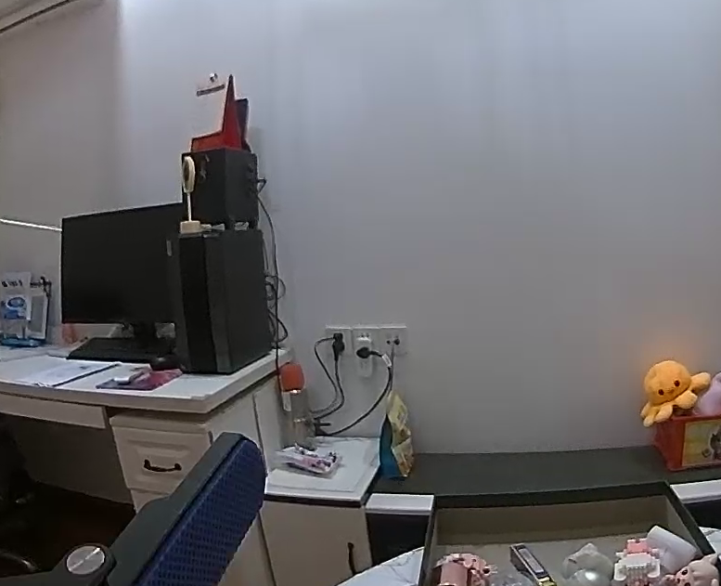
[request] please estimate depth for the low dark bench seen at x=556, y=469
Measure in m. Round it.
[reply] 1.4
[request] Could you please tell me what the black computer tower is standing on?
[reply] The white desk.
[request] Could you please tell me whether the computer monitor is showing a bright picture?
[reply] No, the monitor's screen is dark.
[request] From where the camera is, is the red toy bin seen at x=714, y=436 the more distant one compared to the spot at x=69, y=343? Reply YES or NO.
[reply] NO
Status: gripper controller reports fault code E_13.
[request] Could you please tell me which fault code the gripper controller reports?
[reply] The gripper controller reports fault code E_13.
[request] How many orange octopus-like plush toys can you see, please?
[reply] There is one orange octopus-like plush toy.
